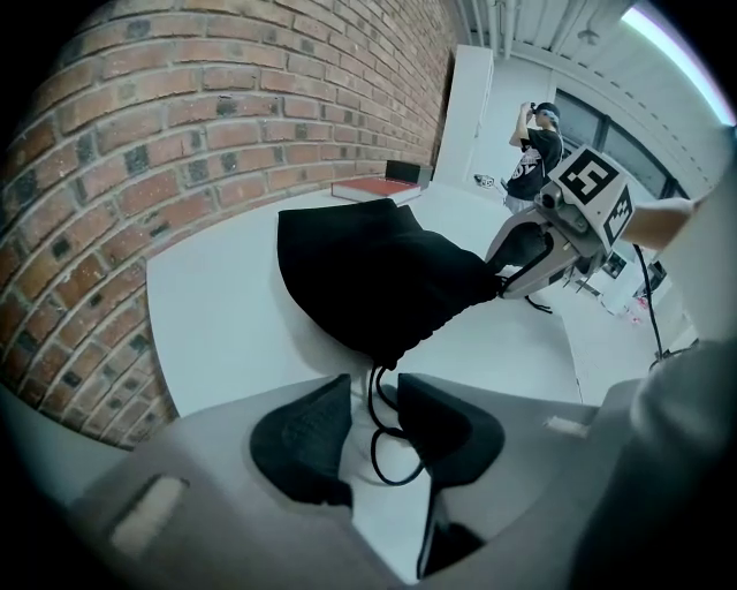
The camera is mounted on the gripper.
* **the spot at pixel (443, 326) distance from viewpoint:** 14.9cm
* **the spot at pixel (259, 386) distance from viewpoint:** 9.7cm
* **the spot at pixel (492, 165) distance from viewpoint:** 117.6cm
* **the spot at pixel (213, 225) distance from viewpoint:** 26.9cm
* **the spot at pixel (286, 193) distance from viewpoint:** 39.0cm
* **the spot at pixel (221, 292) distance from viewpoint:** 15.2cm
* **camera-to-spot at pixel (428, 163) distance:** 120.8cm
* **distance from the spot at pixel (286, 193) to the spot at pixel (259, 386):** 45.7cm
